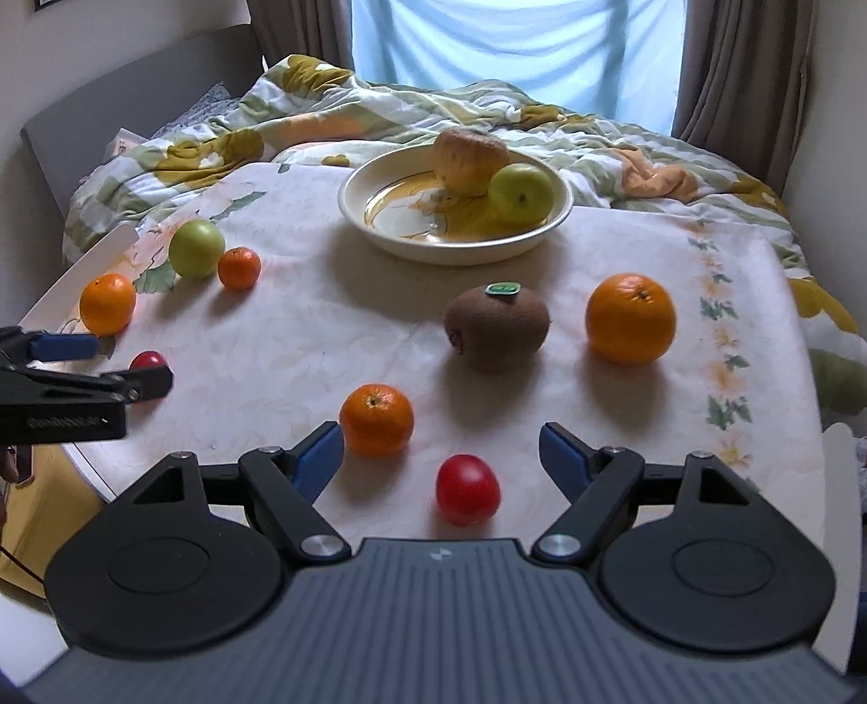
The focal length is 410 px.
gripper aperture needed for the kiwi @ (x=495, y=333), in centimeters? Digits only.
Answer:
5.7
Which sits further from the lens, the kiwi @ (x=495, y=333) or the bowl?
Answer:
bowl
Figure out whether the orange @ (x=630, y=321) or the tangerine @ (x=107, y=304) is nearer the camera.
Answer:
orange
